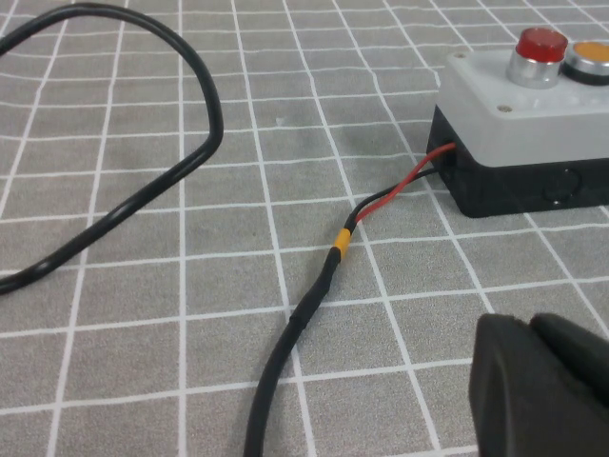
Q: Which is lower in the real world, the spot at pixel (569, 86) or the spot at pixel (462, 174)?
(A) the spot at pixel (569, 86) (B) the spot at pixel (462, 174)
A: B
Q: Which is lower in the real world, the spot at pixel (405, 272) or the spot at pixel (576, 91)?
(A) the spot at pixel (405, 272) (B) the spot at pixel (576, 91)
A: A
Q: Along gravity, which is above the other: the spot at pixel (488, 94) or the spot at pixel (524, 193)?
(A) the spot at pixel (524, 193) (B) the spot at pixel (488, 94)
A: B
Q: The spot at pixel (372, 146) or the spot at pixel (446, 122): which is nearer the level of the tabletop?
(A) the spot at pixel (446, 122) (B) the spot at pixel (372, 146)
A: B
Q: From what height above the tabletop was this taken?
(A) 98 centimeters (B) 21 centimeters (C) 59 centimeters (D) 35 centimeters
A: B
